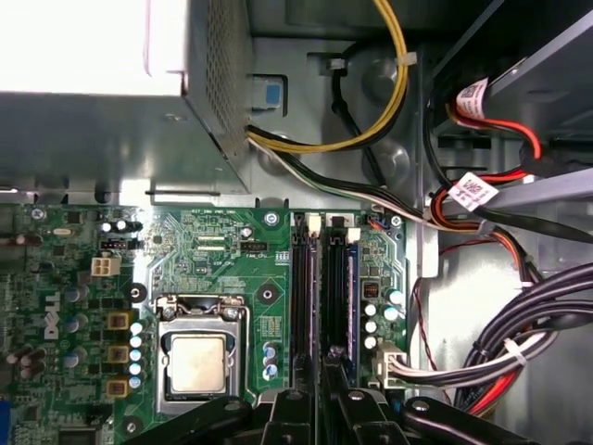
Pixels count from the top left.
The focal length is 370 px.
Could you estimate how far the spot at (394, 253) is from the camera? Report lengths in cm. Roughly 21.5 centimetres.
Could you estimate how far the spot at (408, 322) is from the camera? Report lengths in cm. Roughly 22.1 centimetres.
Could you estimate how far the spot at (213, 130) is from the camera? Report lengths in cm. Roughly 10.3 centimetres.
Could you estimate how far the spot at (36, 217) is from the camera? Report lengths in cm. Roughly 20.7 centimetres.
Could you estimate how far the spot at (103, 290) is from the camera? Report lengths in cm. Roughly 20.7 centimetres.
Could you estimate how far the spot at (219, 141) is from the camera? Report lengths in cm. Roughly 11.2 centimetres.
